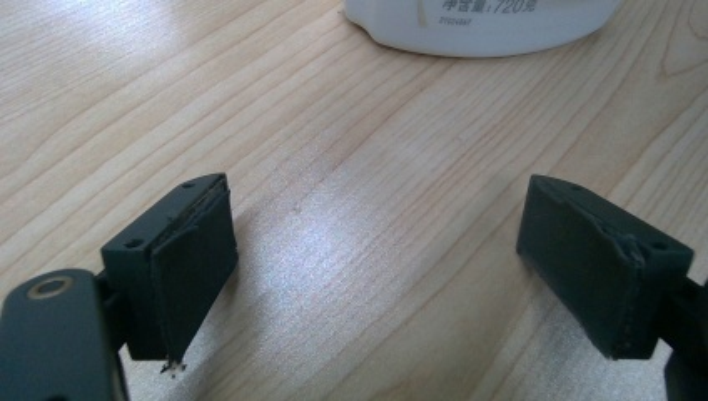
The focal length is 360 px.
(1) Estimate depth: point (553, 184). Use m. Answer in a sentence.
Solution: From the lens, point (553, 184) is about 0.082 m away.
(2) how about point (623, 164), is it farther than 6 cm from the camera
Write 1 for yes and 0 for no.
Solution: 1
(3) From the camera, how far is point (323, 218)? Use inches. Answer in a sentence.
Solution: The z-distance from the camera to point (323, 218) is 4.2 in.
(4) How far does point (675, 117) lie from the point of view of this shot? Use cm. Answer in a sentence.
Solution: The camera is separated from point (675, 117) by 12.4 cm.
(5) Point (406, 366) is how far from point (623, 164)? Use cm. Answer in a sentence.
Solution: From point (623, 164) to point (406, 366) it is 9.5 cm.
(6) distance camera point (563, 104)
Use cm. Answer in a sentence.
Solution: The camera sees point (563, 104) at a depth of 12.6 cm.
